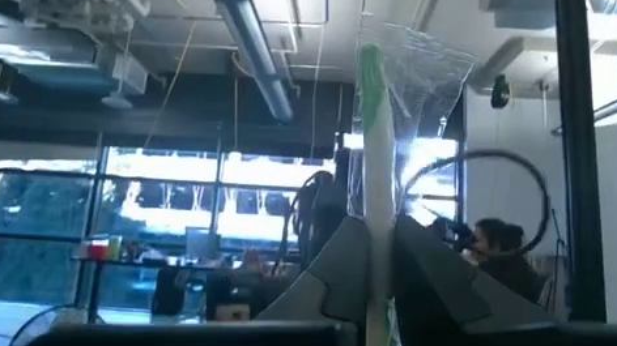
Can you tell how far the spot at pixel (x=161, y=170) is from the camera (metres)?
Around 4.754 m
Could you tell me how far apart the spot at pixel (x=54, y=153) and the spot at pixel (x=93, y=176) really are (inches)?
Around 21.2 in
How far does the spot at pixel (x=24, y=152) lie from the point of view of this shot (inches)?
Around 192.7 in
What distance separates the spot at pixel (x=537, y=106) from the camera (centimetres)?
Around 433.5 cm
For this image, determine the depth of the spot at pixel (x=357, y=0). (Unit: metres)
Around 3.442 m
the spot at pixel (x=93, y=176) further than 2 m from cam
Yes
